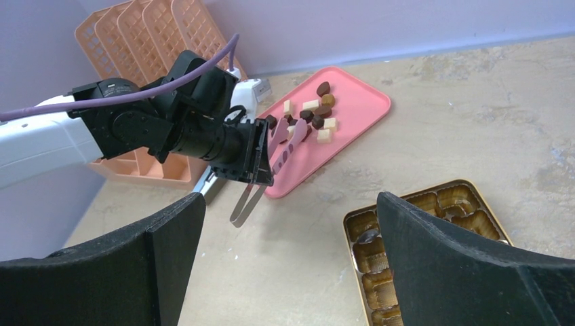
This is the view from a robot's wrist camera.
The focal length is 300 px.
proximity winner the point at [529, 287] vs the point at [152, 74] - The point at [529, 287]
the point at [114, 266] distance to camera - 7.5 cm
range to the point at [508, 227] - 38.5 cm
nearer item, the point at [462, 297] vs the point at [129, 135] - The point at [462, 297]
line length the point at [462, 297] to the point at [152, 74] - 78.7 cm
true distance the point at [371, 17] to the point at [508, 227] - 46.7 cm
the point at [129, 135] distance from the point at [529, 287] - 32.7 cm
